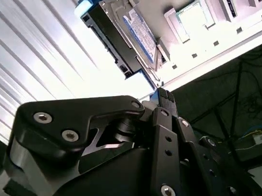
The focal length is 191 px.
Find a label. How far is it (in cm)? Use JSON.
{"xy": [139, 30], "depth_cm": 22.9}
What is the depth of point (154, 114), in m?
0.119
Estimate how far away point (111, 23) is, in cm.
16.6
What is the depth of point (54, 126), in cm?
7.2
